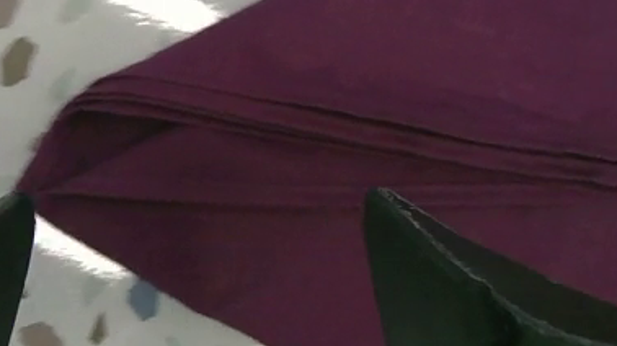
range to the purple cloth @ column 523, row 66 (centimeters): 23.5
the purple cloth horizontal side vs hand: right
